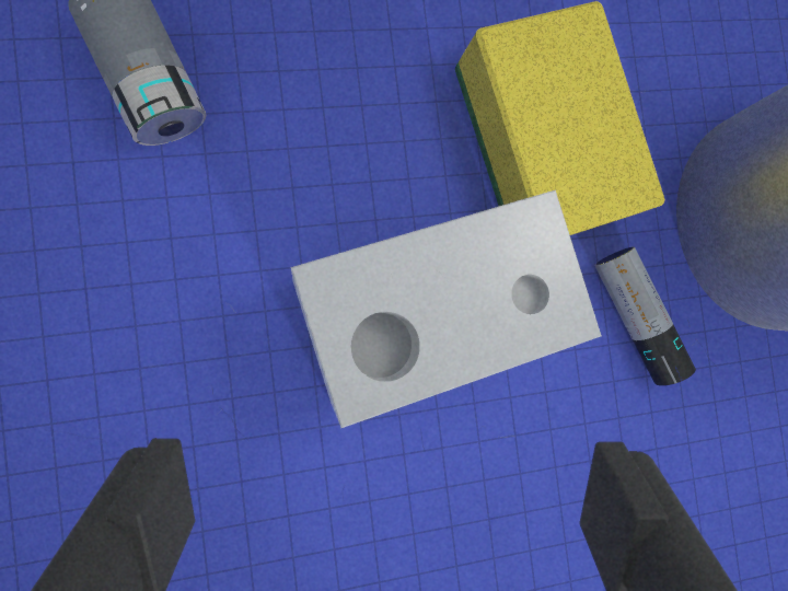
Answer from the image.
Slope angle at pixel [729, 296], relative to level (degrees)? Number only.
86
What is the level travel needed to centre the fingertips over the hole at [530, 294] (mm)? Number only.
84
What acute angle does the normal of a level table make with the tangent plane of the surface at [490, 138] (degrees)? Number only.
0
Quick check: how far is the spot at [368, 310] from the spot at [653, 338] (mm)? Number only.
156
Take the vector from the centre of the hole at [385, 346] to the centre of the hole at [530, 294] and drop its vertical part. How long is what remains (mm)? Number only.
61
